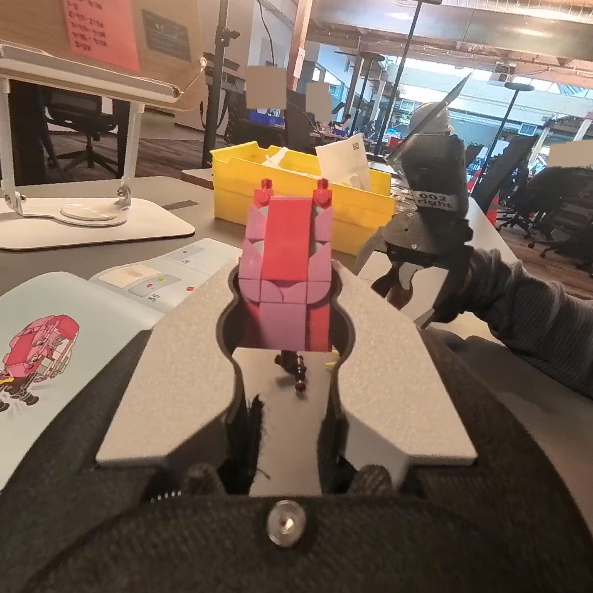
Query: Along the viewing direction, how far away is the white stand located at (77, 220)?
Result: ~392 mm.
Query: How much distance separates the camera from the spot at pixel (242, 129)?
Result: ~4076 mm.
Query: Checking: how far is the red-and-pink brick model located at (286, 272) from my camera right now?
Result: ~114 mm.
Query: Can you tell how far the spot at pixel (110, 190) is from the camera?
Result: ~559 mm.
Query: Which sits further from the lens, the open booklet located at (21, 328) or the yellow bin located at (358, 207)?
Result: The yellow bin.
